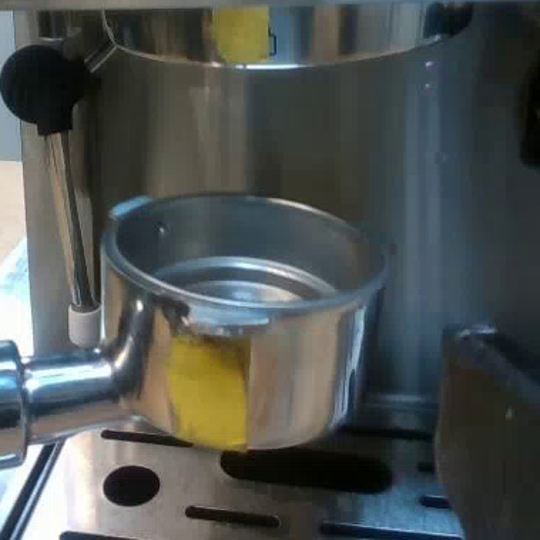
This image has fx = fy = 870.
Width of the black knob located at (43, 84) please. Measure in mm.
28
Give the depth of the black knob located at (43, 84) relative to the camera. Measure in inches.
11.5
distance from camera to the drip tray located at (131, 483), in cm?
29.3
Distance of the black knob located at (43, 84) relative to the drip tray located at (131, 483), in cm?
13.7
